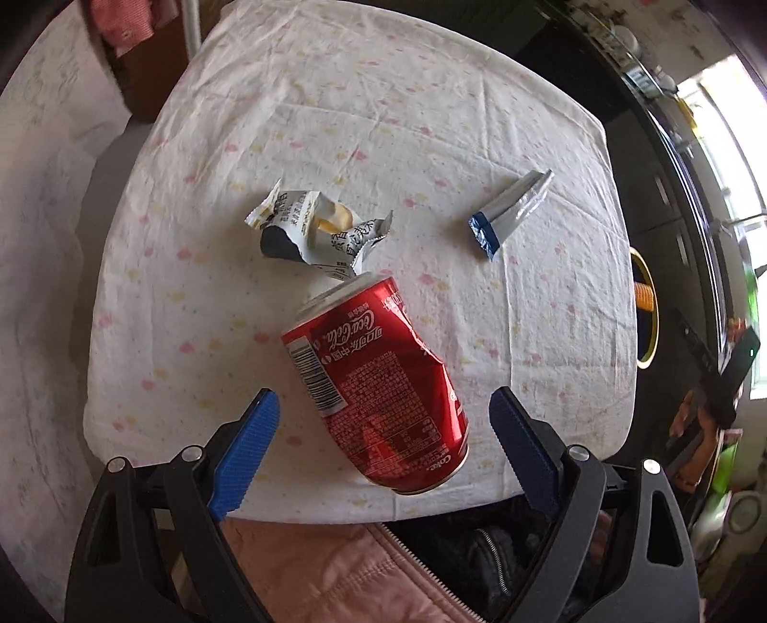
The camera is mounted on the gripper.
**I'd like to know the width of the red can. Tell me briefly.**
It measures about 2.5 inches.

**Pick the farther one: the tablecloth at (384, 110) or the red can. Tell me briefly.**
The tablecloth is farther.

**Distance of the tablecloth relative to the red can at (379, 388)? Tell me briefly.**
Roughly 9.1 inches.

